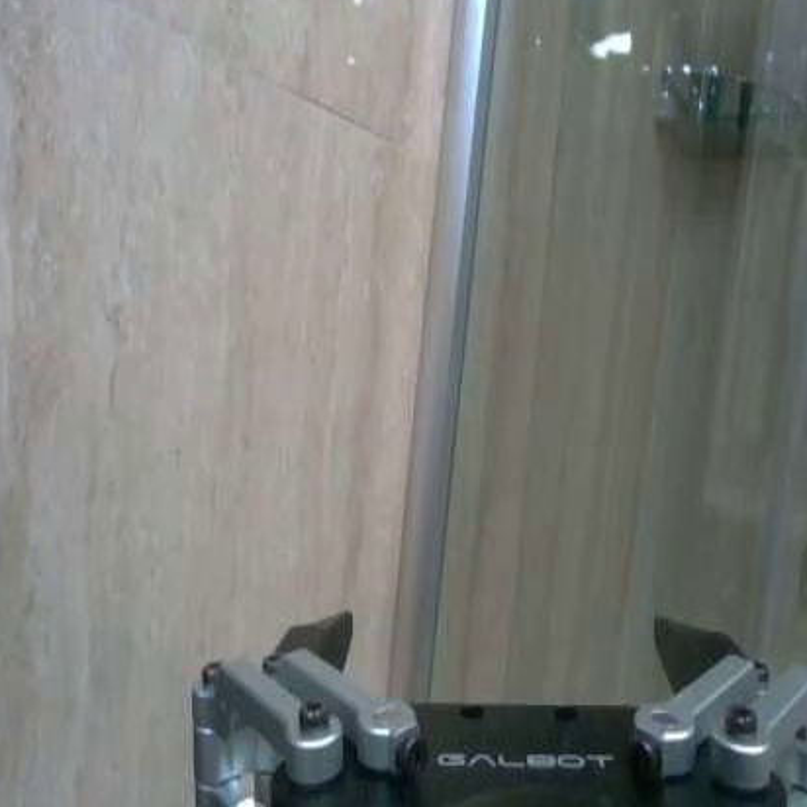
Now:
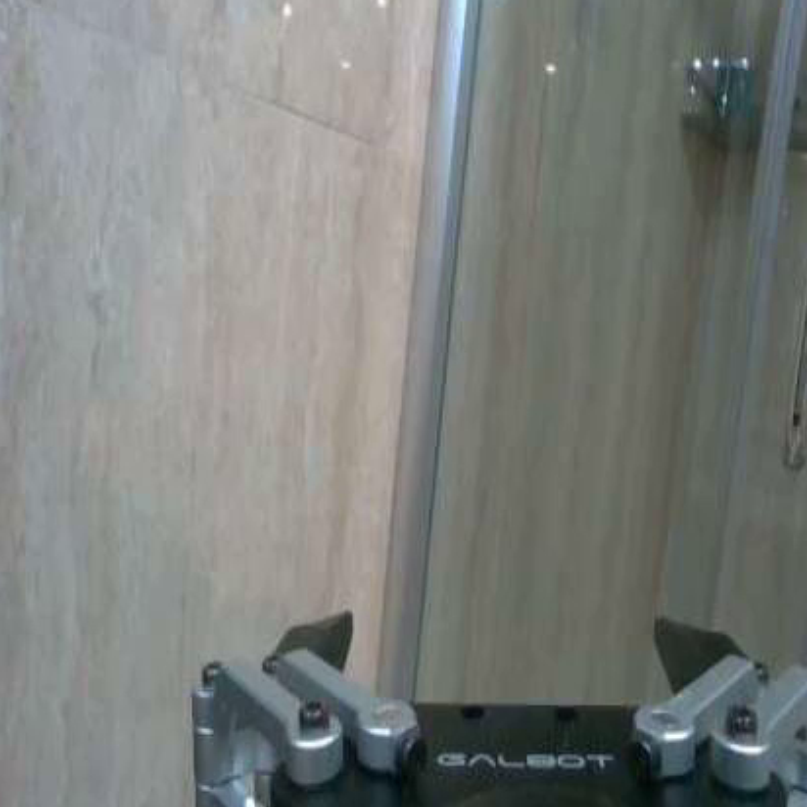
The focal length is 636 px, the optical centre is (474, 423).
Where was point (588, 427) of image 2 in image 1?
[623, 443]
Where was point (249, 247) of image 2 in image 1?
[273, 253]
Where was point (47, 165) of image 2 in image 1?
[63, 159]
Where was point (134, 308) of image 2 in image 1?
[155, 322]
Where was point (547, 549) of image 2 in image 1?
[579, 567]
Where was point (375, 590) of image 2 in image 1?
[387, 605]
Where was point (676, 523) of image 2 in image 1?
[720, 541]
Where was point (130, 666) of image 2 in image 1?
[147, 723]
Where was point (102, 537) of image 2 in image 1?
[119, 583]
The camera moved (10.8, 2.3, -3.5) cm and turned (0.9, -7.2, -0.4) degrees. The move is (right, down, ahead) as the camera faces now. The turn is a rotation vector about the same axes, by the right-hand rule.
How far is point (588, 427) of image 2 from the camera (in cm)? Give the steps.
Same point in image 1: (623, 443)
Lens distortion: small
With the camera's turn undone = (623, 443) rotated by (-0.9, 7.2, 0.4) degrees = (710, 455)
Shift in x = 710 - 588 = 122 px
Pixels from centre = 710 - 474 = 236 px
Depth = (focal length · move right - pixels from centre · move ahead) / shift = (636 · 10.8 - 236 · (-3.5)) / 122 = (6868.8 - (-826)) / 122 = 7694.8 / 122 = 63.1 cm
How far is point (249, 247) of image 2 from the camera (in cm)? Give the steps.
Same point in image 1: (273, 253)
Lens distortion: small, but non-square pixels can throw off triangulation
Estimated depth ≈ 59.2 cm
